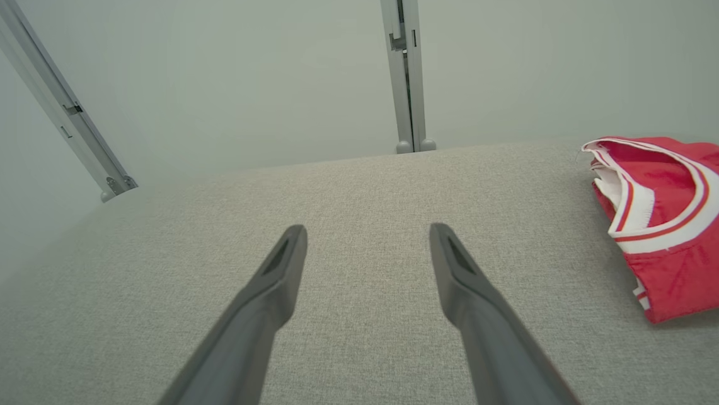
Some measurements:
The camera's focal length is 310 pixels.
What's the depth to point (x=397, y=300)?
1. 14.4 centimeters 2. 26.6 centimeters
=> 2. 26.6 centimeters
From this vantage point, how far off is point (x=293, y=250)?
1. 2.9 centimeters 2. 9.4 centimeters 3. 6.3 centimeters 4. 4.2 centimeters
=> 2. 9.4 centimeters
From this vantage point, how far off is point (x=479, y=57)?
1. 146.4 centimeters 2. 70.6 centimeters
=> 2. 70.6 centimeters
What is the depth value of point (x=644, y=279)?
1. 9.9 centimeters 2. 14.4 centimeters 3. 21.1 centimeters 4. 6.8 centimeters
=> 3. 21.1 centimeters
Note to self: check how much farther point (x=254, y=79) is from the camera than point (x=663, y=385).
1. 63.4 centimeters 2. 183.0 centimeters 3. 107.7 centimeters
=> 1. 63.4 centimeters
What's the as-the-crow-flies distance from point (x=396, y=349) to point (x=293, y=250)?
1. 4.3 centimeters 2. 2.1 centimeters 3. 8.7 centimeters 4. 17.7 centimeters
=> 4. 17.7 centimeters
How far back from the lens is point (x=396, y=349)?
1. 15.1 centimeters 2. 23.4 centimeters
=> 2. 23.4 centimeters
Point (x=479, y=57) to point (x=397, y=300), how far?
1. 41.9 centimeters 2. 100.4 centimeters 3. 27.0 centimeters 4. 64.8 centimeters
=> 4. 64.8 centimeters
